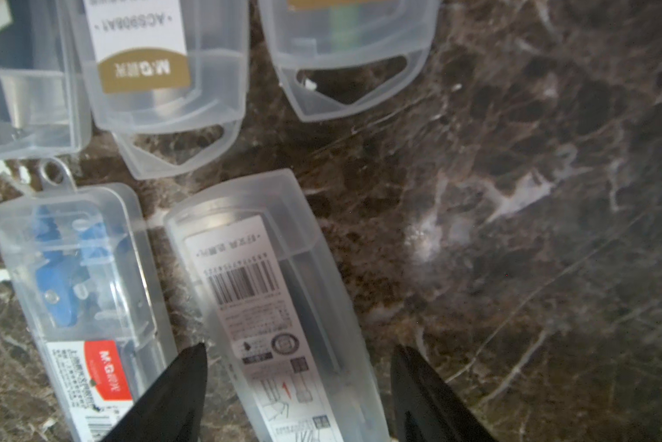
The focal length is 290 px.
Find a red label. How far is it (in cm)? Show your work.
Position in the image: (104, 365)
Opposite edges: (96, 341), (115, 400)
Apparent size = sqrt((115 - 96)^2 + (400 - 341)^2) = 62 px
Real size ≈ 2.3 cm
Depth = focal length * real size / apparent size = 290 * 2.3 / 62 = 10.8 cm
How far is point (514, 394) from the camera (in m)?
0.11
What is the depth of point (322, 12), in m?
0.07
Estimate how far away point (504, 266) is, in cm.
9.7
